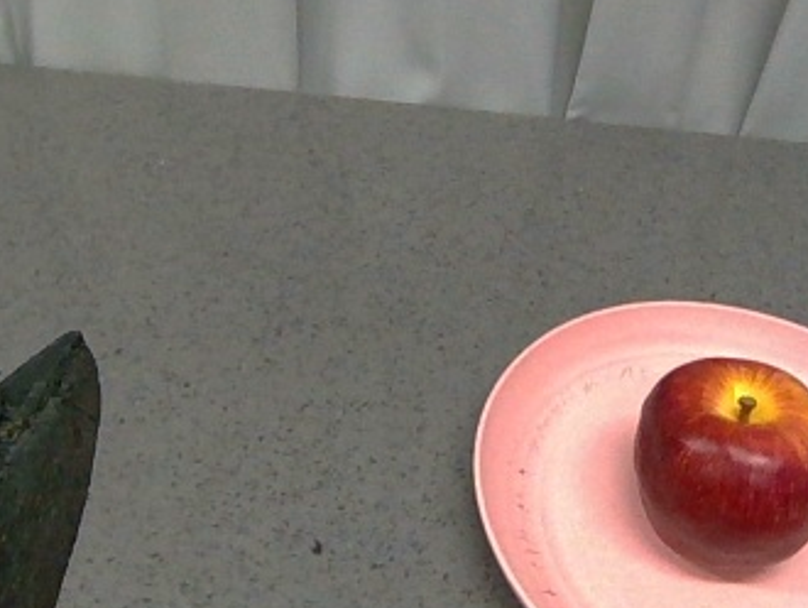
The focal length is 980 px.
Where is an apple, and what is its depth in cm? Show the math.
Position in the image: (735, 452)
Opposite edges: (734, 359), (734, 572)
Size in the image = 572 − 359 = 213 px
Actual size ≈ 8.2 cm
Distance from the camera = focal length × actual size ÷ size in the image = 980 × 8.2 ÷ 213 = 37.7 cm
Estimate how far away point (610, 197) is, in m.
0.644
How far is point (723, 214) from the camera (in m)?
0.634
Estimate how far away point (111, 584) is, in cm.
39.0
